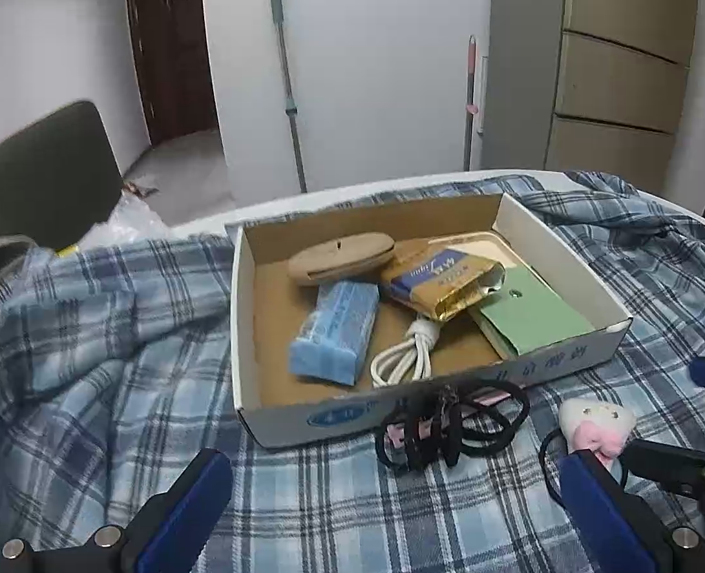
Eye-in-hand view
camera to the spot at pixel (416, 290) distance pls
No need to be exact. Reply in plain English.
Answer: In this image, the depth of the spot at pixel (416, 290) is roughly 24 cm.
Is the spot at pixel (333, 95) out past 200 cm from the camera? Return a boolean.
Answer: false
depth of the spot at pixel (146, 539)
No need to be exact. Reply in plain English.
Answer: The photo places the spot at pixel (146, 539) at a depth of 6 cm.
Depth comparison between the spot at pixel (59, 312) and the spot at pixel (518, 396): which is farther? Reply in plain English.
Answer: Looking at the spot at pixel (59, 312) and the spot at pixel (518, 396), the one further back is the spot at pixel (59, 312).
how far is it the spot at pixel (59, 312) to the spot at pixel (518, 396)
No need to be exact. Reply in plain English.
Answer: The spot at pixel (59, 312) and the spot at pixel (518, 396) sit about 30 cm from each other.
